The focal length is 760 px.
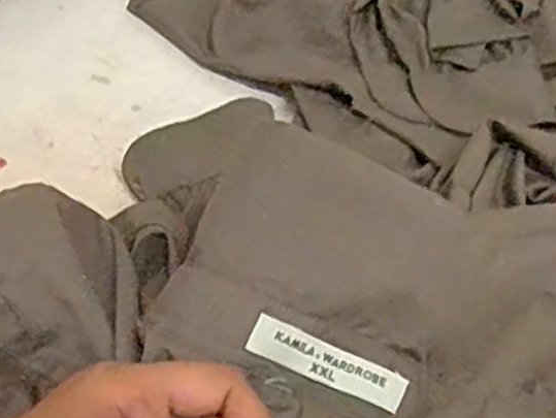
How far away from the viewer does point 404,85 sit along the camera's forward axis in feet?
1.70

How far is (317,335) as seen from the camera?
283 millimetres

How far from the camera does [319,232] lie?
0.947 feet

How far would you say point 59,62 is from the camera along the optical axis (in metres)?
0.54

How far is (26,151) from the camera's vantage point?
0.50 m

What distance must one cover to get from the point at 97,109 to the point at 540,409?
13.52 inches

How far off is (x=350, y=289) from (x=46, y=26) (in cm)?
38.0

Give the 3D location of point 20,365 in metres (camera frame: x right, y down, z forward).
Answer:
(-0.112, 0.068, 0.318)

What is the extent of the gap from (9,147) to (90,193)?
67 mm

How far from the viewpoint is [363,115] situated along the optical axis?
503mm

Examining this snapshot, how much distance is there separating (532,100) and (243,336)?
328mm

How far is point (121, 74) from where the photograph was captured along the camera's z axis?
54.5 centimetres

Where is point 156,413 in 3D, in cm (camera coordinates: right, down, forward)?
(-4.1, 6.9, 24.8)

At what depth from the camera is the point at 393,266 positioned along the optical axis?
28.8cm

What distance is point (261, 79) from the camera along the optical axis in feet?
1.78

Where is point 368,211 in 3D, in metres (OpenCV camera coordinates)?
(0.034, 0.001, 0.293)

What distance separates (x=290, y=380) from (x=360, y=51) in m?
0.31
